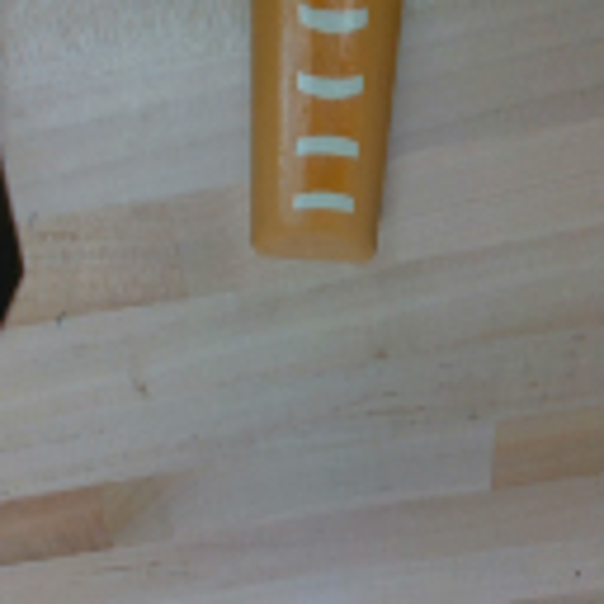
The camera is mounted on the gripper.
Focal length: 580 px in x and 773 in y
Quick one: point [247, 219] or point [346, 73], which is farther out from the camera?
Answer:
Point [247, 219].
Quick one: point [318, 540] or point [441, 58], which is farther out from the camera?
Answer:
Point [318, 540].
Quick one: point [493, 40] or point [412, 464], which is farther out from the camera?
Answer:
Point [412, 464].
